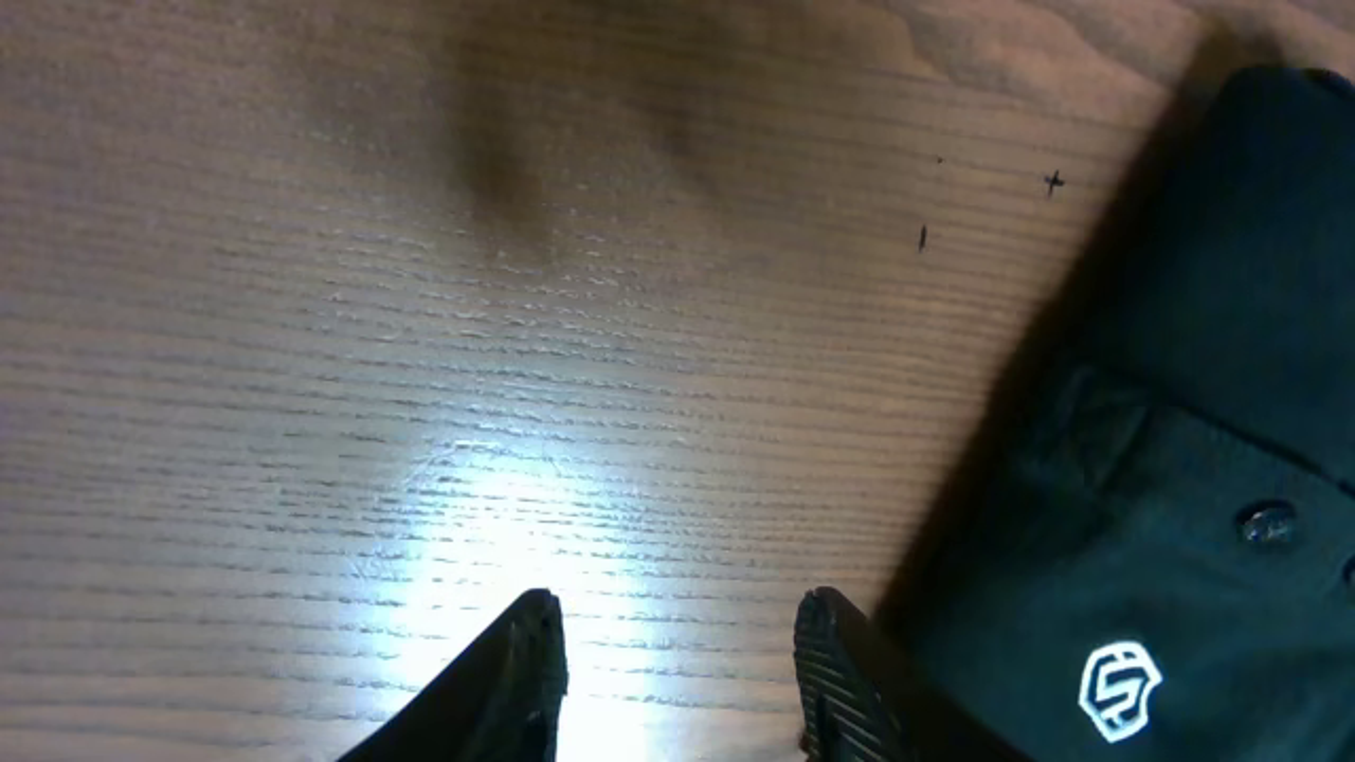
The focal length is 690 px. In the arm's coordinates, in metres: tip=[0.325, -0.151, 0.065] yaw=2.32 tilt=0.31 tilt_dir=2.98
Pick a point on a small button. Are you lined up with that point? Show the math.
Small button: at (1269, 521)
Going straight down, the gripper lands at: (602, 442)
Gap right in the image ≈ 0.140 m
Gap up in the image ≈ -0.010 m
Image right, in the arm's axes = (cos(yaw), sin(yaw)) = (cos(2.32), sin(2.32)) = (-0.681, 0.732)
Image up, in the arm's axes = (-sin(yaw), cos(yaw)) = (-0.732, -0.681)
Move = gap right · image right + gap up · image up = 0.140 · (-0.681, 0.732) + (-0.010) · (-0.732, -0.681) = (-0.088, 0.109) m
Goal = tip + move = (0.325, -0.151) + (-0.088, 0.109) = (0.237, -0.042) m
Length of the move = √((-0.088)² + 0.109²) = 0.140 m
Lined up (within 0.02 m)? 0.140 ≥ 0.02, so no
